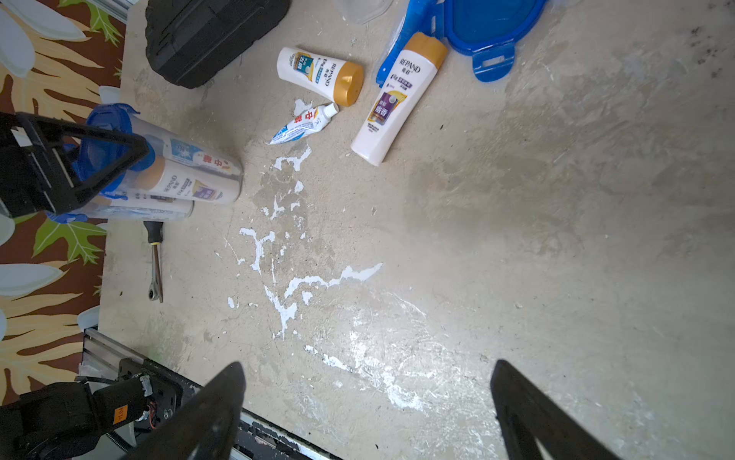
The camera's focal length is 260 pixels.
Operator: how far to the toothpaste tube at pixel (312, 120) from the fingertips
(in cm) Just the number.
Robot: 28.5
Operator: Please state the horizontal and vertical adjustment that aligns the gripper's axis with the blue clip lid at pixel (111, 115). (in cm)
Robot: 25.7 left and 6.7 up
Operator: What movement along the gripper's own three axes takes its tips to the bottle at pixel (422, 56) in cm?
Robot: 5.1 right, 11.4 up and 22.0 forward
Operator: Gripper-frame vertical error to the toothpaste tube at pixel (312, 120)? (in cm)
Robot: 5.8 up
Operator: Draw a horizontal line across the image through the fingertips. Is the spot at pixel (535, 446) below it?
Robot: yes
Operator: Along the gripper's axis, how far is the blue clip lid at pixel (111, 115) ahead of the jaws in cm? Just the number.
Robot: 21.3
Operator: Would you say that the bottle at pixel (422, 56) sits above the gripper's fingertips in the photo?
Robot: yes
